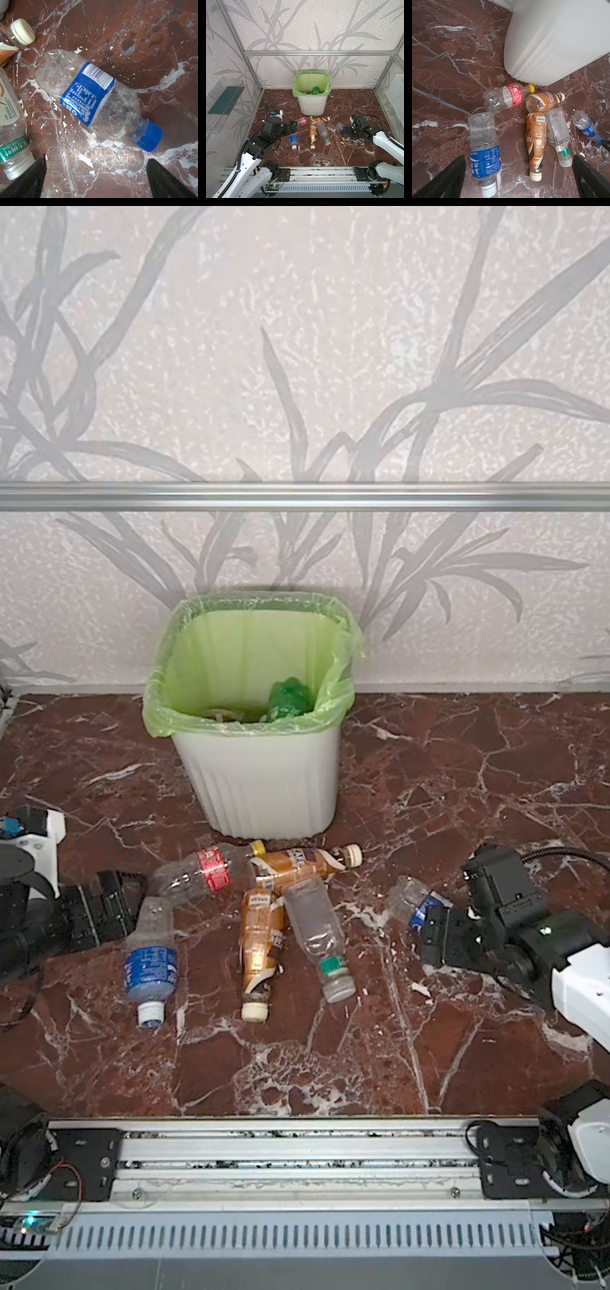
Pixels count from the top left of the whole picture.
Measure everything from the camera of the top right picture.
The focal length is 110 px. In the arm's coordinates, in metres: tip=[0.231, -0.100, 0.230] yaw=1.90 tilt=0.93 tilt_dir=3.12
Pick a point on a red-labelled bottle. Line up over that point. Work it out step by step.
Red-labelled bottle: at (506, 97)
Going straight down, the gripper lands at: (486, 153)
Error right in the image ≈ 0.041 m
Error up in the image ≈ 0.122 m
Image right, in the arm's axes = (cos(yaw), sin(yaw)) = (cos(1.90), sin(1.90)) = (-0.323, 0.946)
Image up, in the arm's axes = (-sin(yaw), cos(yaw)) = (-0.946, -0.323)
Move = error right × image right + error up × image up = 0.041 × (-0.323, 0.946) + 0.122 × (-0.946, -0.323) = (-0.129, -0.001) m
New position = tip + move = (0.231, -0.100) + (-0.129, -0.001) = (0.102, -0.101) m
Distance to move = √((-0.129)² + (-0.001)²) = 0.129 m
Lined up already (within 0.02 m)? 0.129 ≥ 0.02, so no
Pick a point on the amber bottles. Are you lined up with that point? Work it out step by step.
Amber bottles: at (536, 140)
Going straight down, the gripper lands at: (486, 153)
Error right in the image ≈ 0.127 m
Error up in the image ≈ 0.026 m
Image right, in the arm's axes = (cos(yaw), sin(yaw)) = (cos(1.90), sin(1.90)) = (-0.323, 0.946)
Image up, in the arm's axes = (-sin(yaw), cos(yaw)) = (-0.946, -0.323)
Move = error right × image right + error up × image up = 0.127 × (-0.323, 0.946) + 0.026 × (-0.946, -0.323) = (-0.066, 0.112) m
New position = tip + move = (0.231, -0.100) + (-0.066, 0.112) = (0.165, 0.012) m
Distance to move = √((-0.066)² + 0.112²) = 0.130 m
Lined up (within 0.02 m)? 0.130 ≥ 0.02, so no
